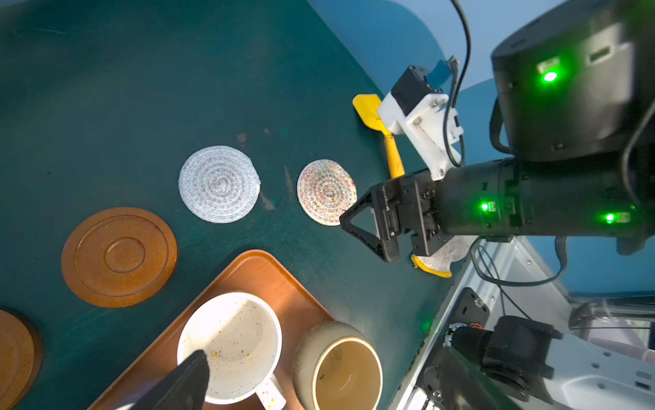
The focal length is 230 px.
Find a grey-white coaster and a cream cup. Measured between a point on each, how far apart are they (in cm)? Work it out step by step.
Grey-white coaster: pixel (219, 183), depth ≈ 31.9 cm
Cream cup: pixel (231, 345), depth ≈ 28.5 cm
Gap across the image ≈ 19.5 cm
Depth gap = 31.9 - 28.5 = 3.4 cm
Total distance = √(gap across the image² + depth gap²) = √(19.5² + 3.4²) = 19.8 cm
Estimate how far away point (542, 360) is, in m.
0.273
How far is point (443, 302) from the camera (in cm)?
42.2
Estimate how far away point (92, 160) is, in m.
0.280
